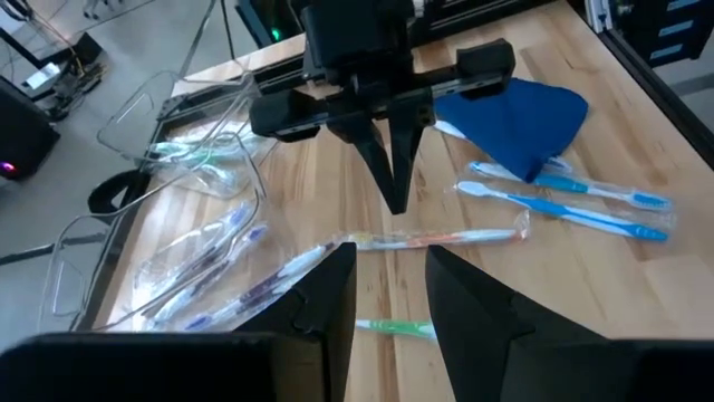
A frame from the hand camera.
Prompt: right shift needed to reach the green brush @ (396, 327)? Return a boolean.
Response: true

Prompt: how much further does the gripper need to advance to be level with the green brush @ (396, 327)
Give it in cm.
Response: 18.5 cm

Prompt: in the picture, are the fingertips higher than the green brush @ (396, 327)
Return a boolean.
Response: true

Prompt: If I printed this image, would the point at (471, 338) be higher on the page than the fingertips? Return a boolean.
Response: false

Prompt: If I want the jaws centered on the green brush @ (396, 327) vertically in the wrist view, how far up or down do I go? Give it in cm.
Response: 17.1 cm down

